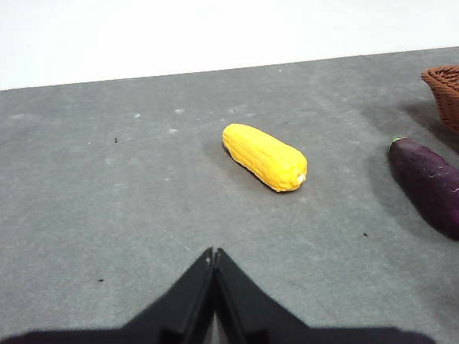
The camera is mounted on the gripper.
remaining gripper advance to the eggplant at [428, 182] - 184 mm
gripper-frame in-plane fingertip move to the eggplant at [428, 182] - right by 190 mm, down by 34 mm
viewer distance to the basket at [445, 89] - 425 mm
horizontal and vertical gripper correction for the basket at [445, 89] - right by 275 mm, up by 33 mm
